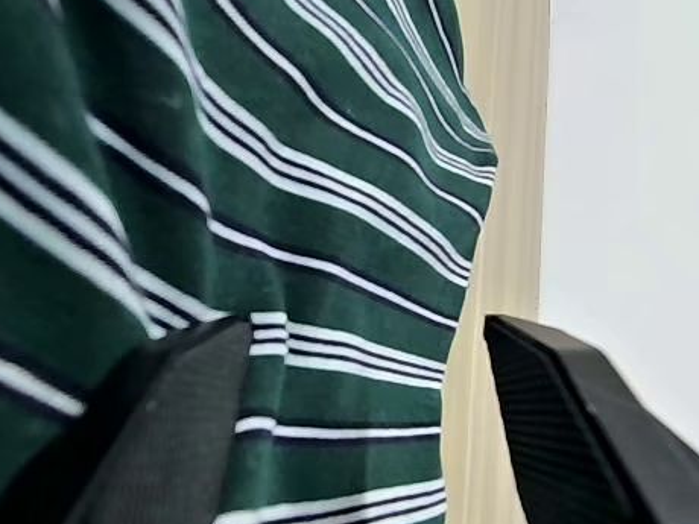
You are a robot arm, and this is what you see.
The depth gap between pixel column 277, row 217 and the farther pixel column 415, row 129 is 62 mm.
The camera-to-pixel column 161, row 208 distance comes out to 96 mm.
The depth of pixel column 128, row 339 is 84 mm.
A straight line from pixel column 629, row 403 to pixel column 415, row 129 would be 147 mm long.
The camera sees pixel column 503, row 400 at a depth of 88 mm.
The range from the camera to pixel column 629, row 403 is 64 mm.
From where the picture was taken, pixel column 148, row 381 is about 67 mm away.
